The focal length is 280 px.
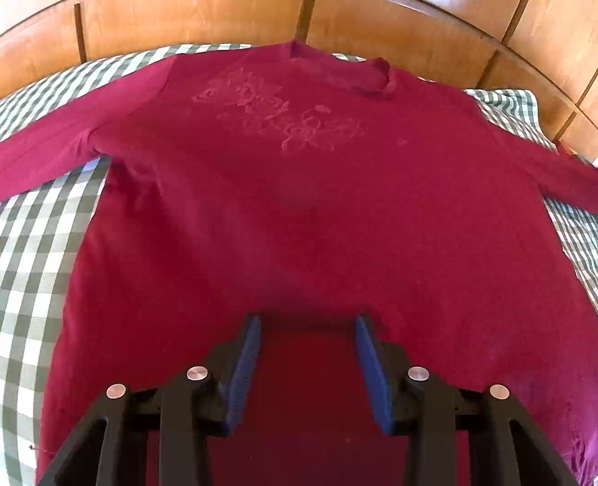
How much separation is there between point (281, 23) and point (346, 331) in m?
0.45

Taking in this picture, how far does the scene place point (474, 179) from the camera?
176 mm

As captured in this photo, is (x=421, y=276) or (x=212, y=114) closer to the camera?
(x=421, y=276)

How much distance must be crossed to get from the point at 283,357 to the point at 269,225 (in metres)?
0.06

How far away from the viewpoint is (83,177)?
0.15 meters

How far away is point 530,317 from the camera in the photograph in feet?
0.41

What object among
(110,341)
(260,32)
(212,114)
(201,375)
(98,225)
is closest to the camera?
(201,375)

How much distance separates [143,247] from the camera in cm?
12.0

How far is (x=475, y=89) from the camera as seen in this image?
0.41m

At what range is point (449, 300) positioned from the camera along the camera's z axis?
12.7cm

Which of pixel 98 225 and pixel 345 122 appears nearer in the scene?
pixel 98 225

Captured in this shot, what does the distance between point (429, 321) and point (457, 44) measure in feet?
1.72

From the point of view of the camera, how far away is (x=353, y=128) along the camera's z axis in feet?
0.59

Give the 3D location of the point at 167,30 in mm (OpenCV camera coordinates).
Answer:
(-213, -343, 312)

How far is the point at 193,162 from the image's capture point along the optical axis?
140mm

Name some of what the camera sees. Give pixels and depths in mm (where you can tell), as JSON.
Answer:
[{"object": "tone-on-tone floral motif", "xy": [281, 118], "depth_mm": 176}, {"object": "wooden headboard", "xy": [200, 9]}, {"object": "checked bedspread", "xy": [5, 276]}]

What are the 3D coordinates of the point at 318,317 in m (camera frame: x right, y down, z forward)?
(0.008, 0.033, 0.118)

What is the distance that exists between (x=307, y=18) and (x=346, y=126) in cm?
31.3
